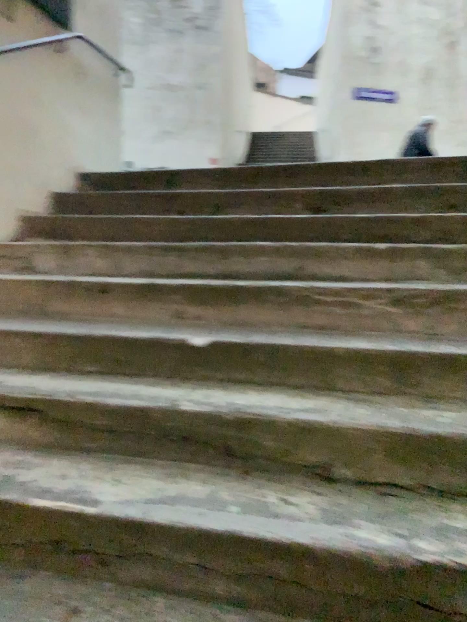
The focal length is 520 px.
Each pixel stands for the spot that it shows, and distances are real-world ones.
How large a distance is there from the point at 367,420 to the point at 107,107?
3069 mm

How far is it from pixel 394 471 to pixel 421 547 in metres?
0.25

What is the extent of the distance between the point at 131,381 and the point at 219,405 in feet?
1.12

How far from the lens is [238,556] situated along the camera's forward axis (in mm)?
1074

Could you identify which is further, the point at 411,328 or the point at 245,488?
the point at 411,328

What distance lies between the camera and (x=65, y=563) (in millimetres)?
1173

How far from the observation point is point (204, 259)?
230 cm

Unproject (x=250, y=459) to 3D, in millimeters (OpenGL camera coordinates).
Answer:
(47, -406, -1366)

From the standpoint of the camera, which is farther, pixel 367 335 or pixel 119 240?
pixel 119 240

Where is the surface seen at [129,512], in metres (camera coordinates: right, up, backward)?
(-0.23, -0.46, -1.15)

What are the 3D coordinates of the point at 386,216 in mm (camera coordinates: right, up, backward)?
(739, 422, -2500)

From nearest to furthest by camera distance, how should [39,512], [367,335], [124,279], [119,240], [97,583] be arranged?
[97,583] < [39,512] < [367,335] < [124,279] < [119,240]

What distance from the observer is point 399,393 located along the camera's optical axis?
1.53m

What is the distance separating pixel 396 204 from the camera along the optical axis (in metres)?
2.61

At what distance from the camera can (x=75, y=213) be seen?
296 centimetres

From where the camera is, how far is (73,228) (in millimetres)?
2840

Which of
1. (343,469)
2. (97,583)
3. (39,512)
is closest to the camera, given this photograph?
(97,583)

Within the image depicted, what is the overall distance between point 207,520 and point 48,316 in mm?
1235

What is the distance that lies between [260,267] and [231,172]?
3.47 feet

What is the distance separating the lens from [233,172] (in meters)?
3.03

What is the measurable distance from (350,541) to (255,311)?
1.03 meters

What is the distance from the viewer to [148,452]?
1431mm

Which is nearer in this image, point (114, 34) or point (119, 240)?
point (119, 240)
